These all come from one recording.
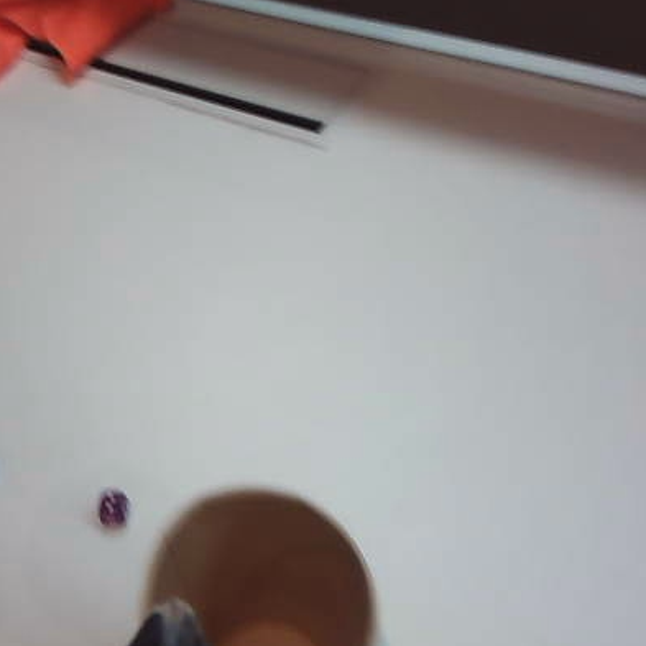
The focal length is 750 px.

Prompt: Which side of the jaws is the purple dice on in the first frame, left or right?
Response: left

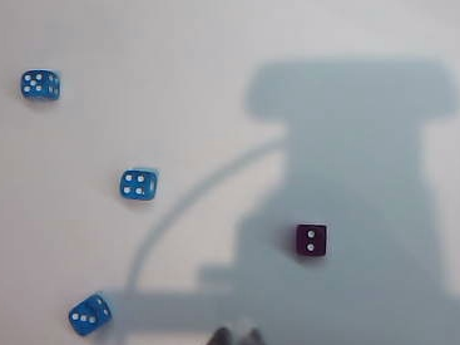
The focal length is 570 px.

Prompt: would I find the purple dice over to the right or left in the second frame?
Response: right

